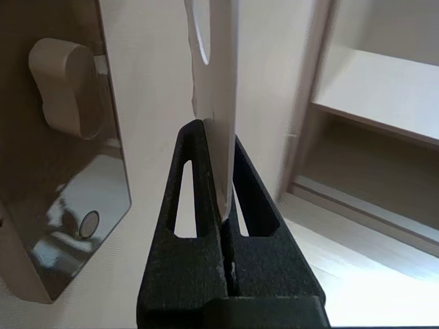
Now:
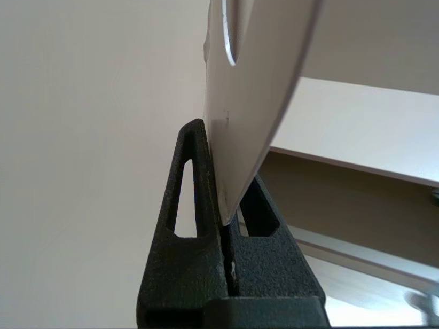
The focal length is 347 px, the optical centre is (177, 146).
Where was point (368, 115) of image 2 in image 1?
out of view
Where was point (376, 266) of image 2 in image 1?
[434, 243]
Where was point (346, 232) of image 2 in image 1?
[407, 208]
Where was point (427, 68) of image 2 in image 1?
out of view
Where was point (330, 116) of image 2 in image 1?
[412, 91]
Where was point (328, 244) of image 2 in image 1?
[388, 215]
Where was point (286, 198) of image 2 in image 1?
[350, 168]
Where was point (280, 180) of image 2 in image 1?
[346, 151]
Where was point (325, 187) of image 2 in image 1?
[391, 164]
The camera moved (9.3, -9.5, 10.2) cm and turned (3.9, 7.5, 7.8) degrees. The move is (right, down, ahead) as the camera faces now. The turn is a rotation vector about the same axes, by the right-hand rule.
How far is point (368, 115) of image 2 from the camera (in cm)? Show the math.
In image 1: out of view, so can't triangulate
Depth ≈ 111.5 cm
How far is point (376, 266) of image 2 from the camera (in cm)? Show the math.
In image 1: (434, 243)
Lens distortion: too large to triangulate
Depth ≈ 109.3 cm
